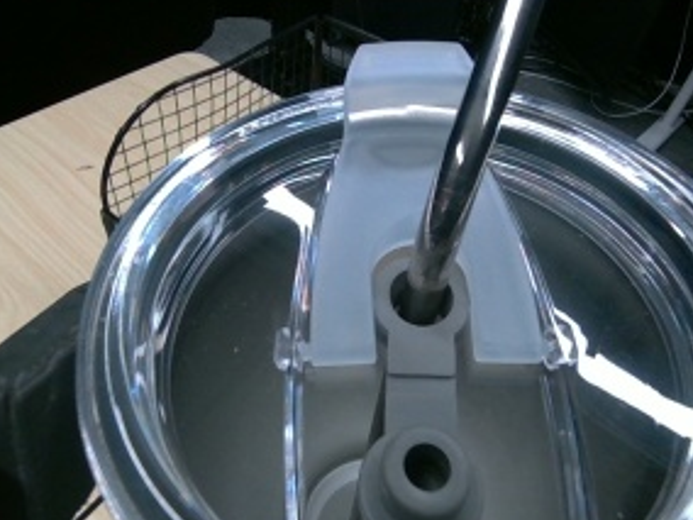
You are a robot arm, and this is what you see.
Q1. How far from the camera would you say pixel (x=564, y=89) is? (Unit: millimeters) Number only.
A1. 1822

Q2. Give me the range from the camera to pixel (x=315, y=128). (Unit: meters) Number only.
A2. 0.096

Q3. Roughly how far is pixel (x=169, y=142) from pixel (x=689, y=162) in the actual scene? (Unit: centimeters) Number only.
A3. 169.8

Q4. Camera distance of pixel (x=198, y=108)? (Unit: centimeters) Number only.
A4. 56.6

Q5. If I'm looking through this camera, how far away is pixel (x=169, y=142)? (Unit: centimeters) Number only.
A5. 52.3

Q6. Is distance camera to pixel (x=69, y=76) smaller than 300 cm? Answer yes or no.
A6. yes

